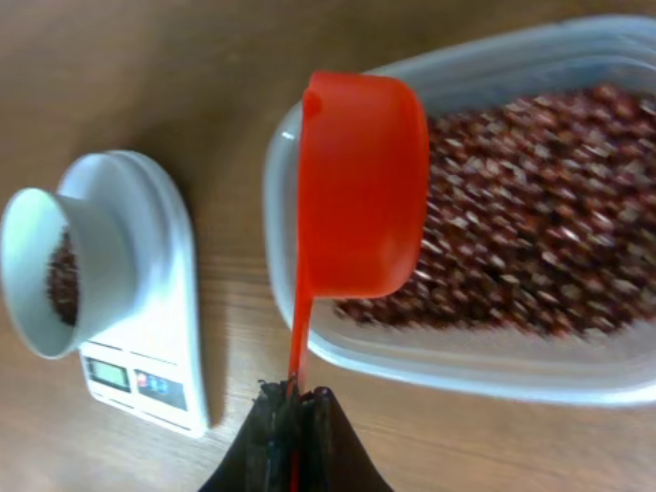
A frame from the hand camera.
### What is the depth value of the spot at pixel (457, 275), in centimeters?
Looking through the camera, the spot at pixel (457, 275) is about 18.6 centimeters away.

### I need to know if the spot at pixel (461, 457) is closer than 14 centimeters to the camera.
no

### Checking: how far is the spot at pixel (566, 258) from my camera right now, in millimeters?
The distance between the lens and the spot at pixel (566, 258) is 168 millimeters.

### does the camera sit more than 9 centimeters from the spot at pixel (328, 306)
yes

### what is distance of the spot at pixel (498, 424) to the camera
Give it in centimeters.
Along the camera's viewing axis, the spot at pixel (498, 424) is 22.7 centimeters out.

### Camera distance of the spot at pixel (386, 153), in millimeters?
Measured from the camera, the spot at pixel (386, 153) is 95 millimeters away.

